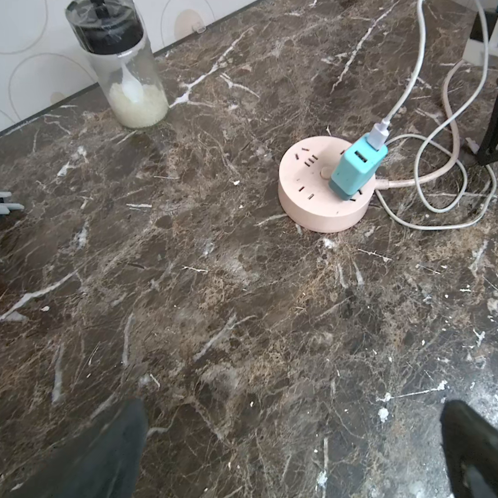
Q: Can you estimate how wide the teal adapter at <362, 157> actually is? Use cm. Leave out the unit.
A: 3.0
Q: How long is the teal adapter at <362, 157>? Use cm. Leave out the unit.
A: 5.1
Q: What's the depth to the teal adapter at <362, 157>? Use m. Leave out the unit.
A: 0.262
